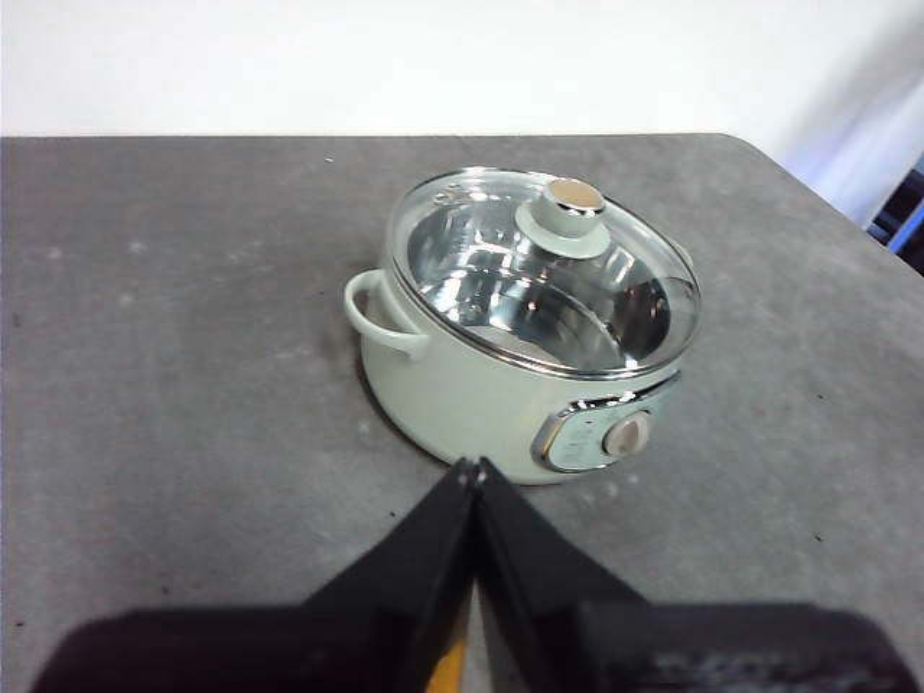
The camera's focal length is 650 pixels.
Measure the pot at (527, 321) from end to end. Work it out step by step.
Physical size ≈ 21.7 cm
Opposite edges: (387, 240), (657, 412)
Size in pixels = √((657 - 387)² + (412 - 240)²) = 320 px
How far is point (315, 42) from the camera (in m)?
0.726
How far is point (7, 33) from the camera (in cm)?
59.5
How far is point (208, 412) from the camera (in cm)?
47.9
